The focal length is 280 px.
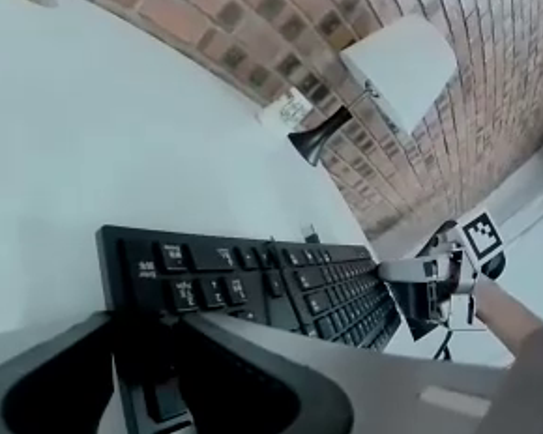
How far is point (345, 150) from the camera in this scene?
970 millimetres

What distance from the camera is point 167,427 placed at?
3.83 inches

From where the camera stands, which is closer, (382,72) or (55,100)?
(55,100)

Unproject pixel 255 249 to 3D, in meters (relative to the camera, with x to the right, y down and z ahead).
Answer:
(-0.009, 0.019, 0.167)

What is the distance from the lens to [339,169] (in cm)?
105.9

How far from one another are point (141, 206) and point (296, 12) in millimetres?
515

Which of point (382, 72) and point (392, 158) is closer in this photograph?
point (382, 72)

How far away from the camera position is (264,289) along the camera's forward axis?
6.34 inches

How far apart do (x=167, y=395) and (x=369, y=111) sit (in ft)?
2.95

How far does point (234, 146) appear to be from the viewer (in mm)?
362

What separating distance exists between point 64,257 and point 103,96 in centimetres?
16.1

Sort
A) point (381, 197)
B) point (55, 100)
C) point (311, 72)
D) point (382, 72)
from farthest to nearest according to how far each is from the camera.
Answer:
point (381, 197) → point (311, 72) → point (382, 72) → point (55, 100)

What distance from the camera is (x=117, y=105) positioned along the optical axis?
205 millimetres

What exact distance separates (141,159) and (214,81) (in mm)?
361

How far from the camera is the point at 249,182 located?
333mm

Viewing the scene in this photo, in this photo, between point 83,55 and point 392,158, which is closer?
point 83,55

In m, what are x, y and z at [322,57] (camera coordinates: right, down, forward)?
(0.135, -0.344, 0.608)

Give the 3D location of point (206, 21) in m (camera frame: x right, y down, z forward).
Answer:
(-0.086, -0.339, 0.422)

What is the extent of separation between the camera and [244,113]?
0.50 m

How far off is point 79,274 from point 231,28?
50.7cm

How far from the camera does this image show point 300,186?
0.49 meters

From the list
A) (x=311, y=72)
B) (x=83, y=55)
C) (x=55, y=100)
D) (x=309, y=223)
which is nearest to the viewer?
(x=55, y=100)

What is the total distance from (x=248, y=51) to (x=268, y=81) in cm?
9.7
